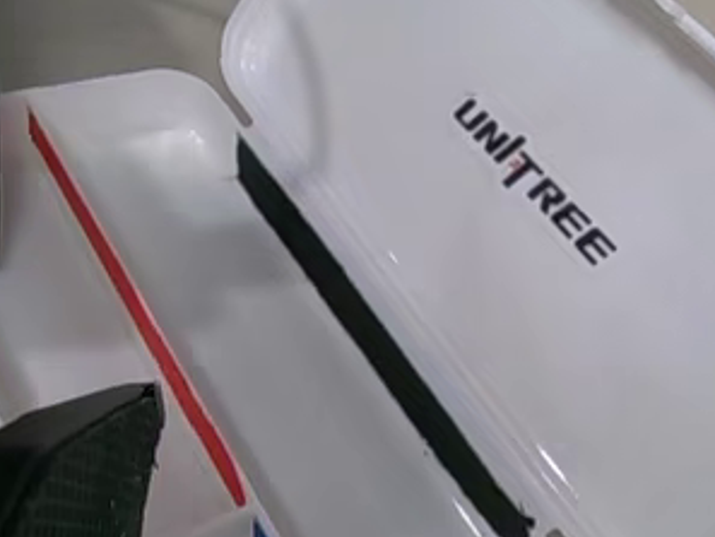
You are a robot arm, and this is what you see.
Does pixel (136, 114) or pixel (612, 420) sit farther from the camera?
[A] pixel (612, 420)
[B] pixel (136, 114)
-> [B]
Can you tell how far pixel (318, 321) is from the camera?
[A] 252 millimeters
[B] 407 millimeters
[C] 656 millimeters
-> [A]
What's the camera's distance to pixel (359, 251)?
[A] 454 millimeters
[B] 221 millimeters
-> [B]
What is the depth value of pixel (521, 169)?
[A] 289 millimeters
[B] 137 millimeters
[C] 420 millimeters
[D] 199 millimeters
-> [D]
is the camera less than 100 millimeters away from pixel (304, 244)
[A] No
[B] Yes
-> [A]
